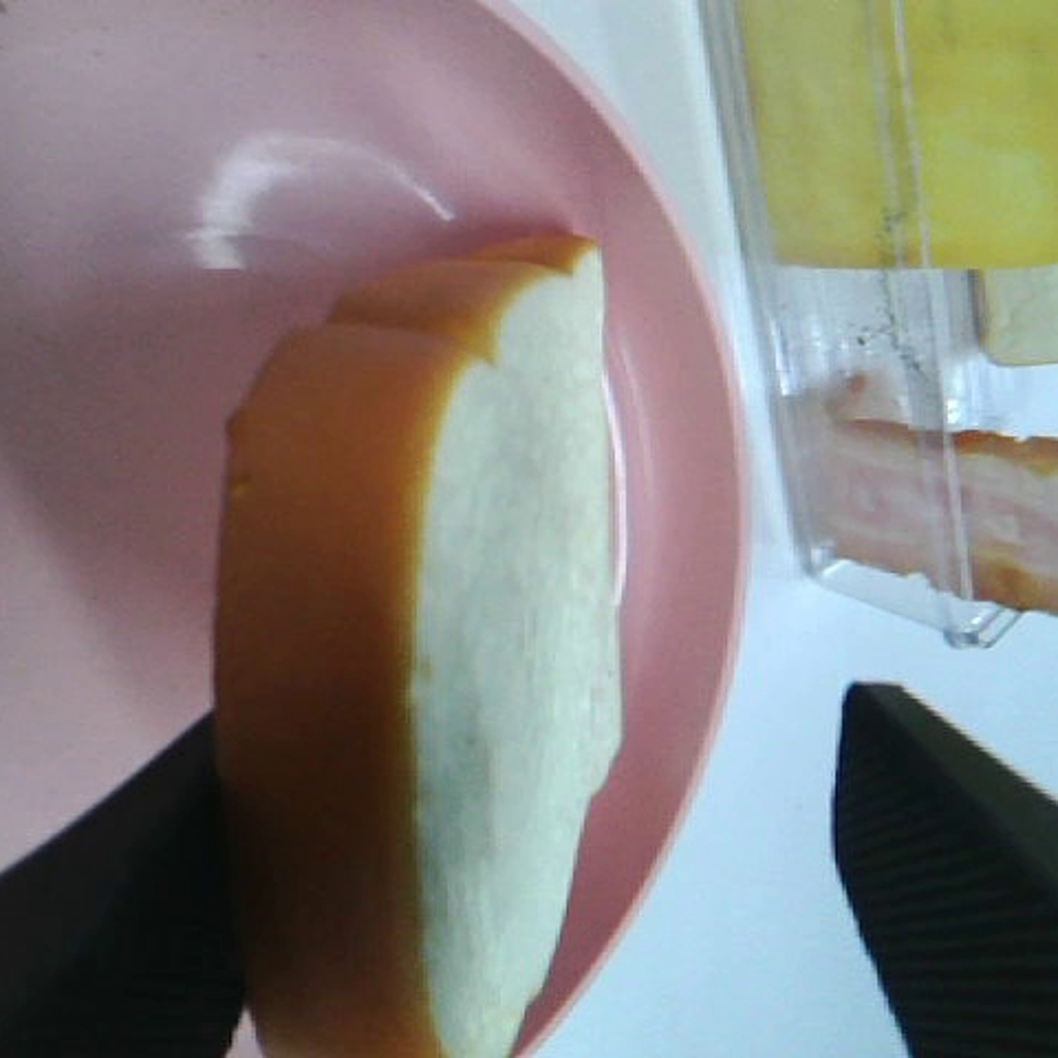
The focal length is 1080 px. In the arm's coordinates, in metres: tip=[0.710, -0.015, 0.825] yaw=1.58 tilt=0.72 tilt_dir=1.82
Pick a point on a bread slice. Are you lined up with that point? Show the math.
Bread slice: at (419, 616)
Spot straight below the gripper: (206, 579)
Error right in the picture ≈ -0.028 m (as if seen from straight overhead; perspective puts the point's pixel right of the landing spot)
Error up in the picture ≈ 0.028 m (as if seen from straight overhead; perspective puts the point's pixel below the landing spot)
Picture right, in the arm's axes = (cos(yaw), sin(yaw)) = (cos(1.58), sin(1.58)) = (-0.009, 1.000)
Picture up, in the arm's axes = (-sin(yaw), cos(yaw)) = (-1.000, -0.009)
Move = error right × picture right + error up × picture up = -0.028 × (-0.009, 1.000) + 0.028 × (-1.000, -0.009) = (-0.028, -0.028) m
Target = tip + move = (0.710, -0.015) + (-0.028, -0.028) = (0.682, -0.043) m
Length of the move = √((-0.028)² + (-0.028)²) = 0.040 m
Lined up (within 0.02 m)? 0.040 ≥ 0.02, so no
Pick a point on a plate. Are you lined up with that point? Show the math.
Plate: at (106, 192)
Spot straight below the gripper: (206, 579)
Error right in the picture ≈ -0.011 m
Error up in the picture ≈ 0.064 m
Picture right, in the arm's axes = (cos(yaw), sin(yaw)) = (cos(1.58), sin(1.58)) = (-0.009, 1.000)
Picture up, in the arm's axes = (-sin(yaw), cos(yaw)) = (-1.000, -0.009)
Move = error right × picture right + error up × picture up = -0.011 × (-0.009, 1.000) + 0.064 × (-1.000, -0.009) = (-0.064, -0.012) m
Target = tip + move = (0.710, -0.015) + (-0.064, -0.012) = (0.646, -0.027) m
Length of the move = √((-0.064)² + (-0.012)²) = 0.065 m
Lined up (within 0.02 m)? 0.065 ≥ 0.02, so no
